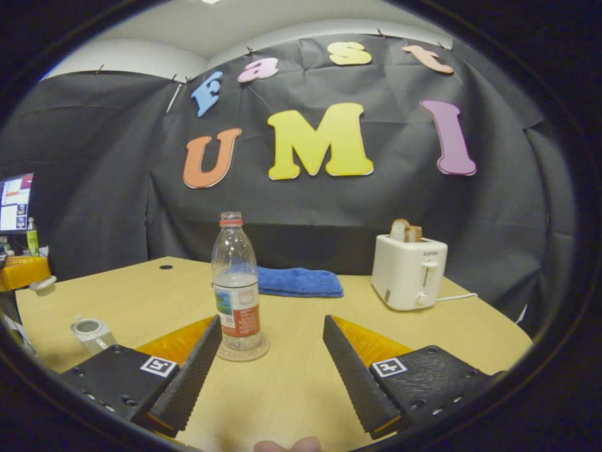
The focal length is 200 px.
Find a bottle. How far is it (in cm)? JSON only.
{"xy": [236, 286], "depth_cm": 23.0}
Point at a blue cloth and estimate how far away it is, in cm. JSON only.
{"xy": [291, 281], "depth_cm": 52.0}
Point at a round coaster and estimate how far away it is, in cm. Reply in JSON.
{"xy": [232, 355], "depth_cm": 23.7}
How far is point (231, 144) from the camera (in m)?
0.737
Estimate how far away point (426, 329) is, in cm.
24.3
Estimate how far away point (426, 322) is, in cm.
26.5
